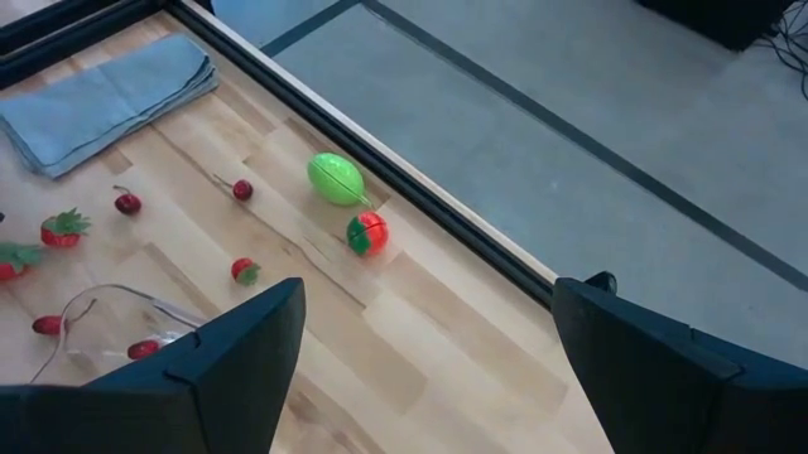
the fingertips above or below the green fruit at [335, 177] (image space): Below.
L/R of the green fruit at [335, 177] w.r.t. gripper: Left.
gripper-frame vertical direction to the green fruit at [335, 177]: Down.
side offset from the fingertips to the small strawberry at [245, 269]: 17 cm left.
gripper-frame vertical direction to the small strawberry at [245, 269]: Down.
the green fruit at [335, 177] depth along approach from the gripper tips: 34 cm.
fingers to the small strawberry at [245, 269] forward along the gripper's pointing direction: 27 cm.
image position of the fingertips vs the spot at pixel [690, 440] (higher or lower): Higher.
